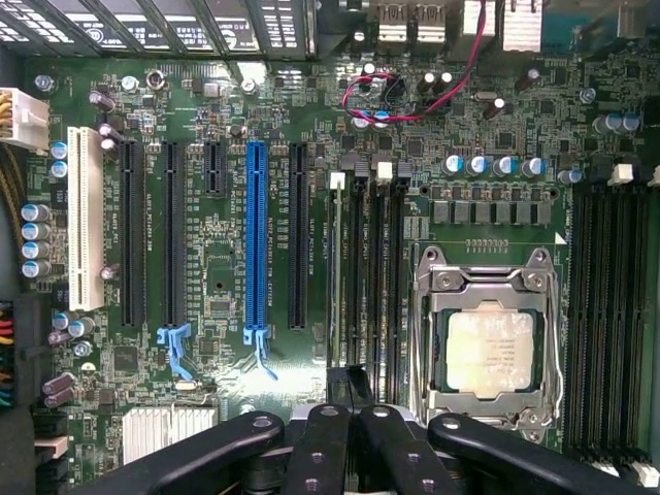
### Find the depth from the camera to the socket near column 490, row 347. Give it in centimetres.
About 20.3 centimetres.

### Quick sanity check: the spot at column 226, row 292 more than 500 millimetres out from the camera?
No

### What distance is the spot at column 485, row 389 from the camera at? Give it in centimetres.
Its depth is about 20.4 centimetres.

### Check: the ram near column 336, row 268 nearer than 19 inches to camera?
Yes

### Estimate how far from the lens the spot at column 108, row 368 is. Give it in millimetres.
It's about 205 millimetres away.

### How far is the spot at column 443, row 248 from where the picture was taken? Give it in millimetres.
207 millimetres or so.

